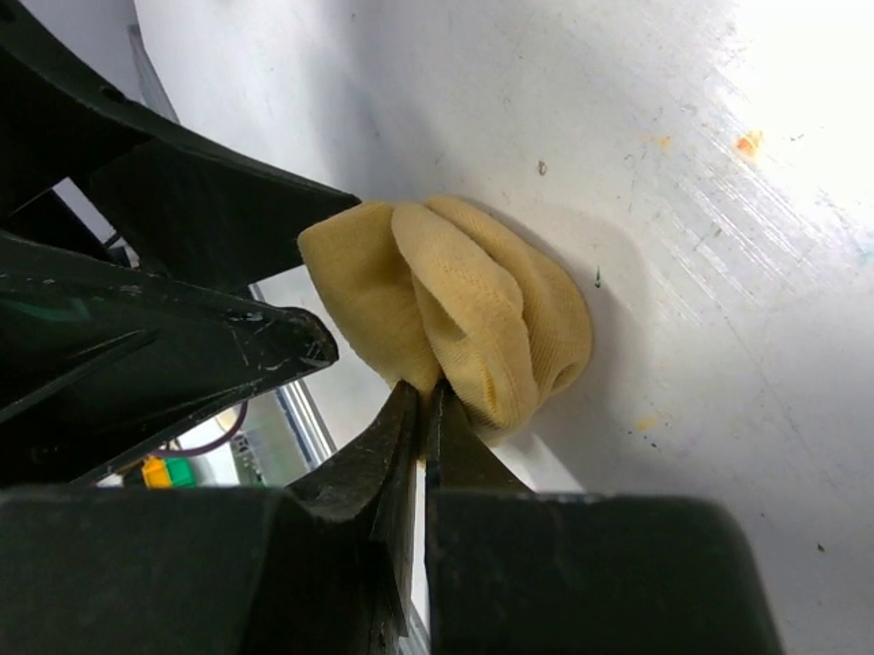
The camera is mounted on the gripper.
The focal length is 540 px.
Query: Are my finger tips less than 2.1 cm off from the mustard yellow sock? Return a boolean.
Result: false
